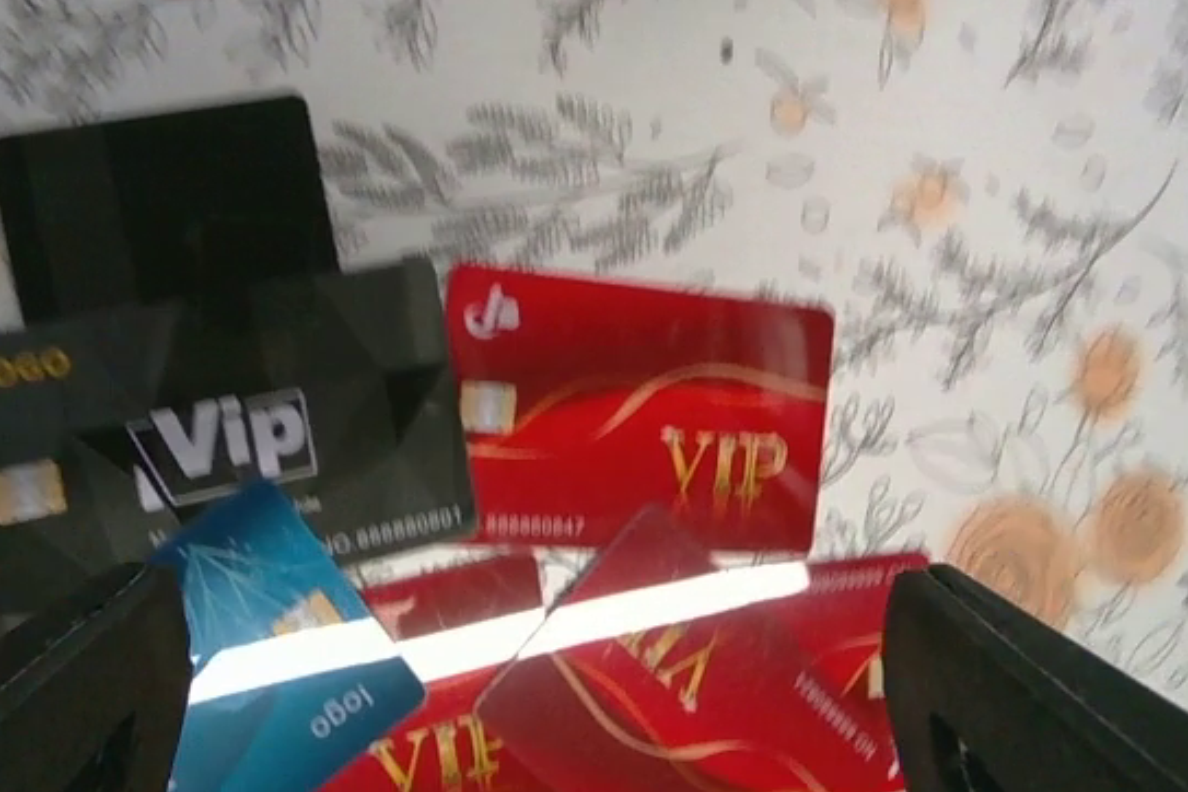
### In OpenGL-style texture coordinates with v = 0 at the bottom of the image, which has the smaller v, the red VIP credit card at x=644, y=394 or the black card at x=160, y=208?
the red VIP credit card

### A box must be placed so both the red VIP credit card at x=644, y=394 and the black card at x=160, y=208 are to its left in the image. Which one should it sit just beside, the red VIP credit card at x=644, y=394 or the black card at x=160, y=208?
the red VIP credit card

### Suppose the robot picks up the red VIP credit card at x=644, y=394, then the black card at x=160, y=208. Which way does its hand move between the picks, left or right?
left

